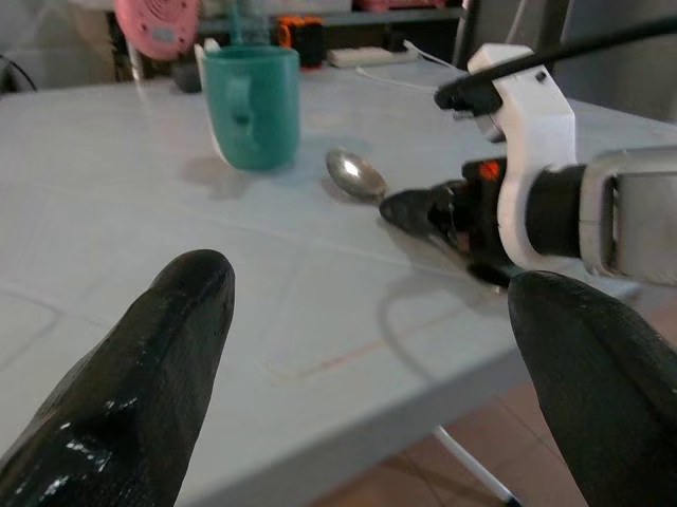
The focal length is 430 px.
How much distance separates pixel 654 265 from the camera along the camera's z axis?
0.169 meters

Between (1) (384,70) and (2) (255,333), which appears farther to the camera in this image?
(1) (384,70)

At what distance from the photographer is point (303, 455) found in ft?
0.526

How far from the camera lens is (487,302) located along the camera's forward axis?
0.731 ft

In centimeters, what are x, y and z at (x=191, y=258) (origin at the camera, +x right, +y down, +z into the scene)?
(-3.2, 0.2, 9.0)

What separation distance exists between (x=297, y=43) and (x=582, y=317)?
0.780 meters

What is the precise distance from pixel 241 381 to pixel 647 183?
0.602 feet

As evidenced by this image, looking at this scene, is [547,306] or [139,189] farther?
[139,189]

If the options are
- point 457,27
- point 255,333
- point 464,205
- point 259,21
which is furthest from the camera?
point 457,27

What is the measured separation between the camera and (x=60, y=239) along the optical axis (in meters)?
0.283

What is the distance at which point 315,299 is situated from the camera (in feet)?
0.752

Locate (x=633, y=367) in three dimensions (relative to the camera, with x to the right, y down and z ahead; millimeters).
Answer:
(42, 17, 62)

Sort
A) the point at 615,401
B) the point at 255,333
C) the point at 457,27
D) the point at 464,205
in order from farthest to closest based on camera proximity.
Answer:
1. the point at 457,27
2. the point at 464,205
3. the point at 255,333
4. the point at 615,401

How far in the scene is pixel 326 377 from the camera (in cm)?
18.6

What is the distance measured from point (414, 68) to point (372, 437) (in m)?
0.752

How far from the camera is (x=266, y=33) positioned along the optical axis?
2.457 ft

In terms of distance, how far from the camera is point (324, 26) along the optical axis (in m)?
0.833

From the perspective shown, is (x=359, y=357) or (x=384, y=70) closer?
(x=359, y=357)

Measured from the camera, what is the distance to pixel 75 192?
348 mm

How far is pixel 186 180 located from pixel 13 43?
0.853 m

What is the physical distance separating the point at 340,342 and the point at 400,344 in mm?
28

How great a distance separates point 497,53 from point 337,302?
148 millimetres

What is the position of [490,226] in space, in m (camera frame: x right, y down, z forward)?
(0.078, -0.013, 0.227)
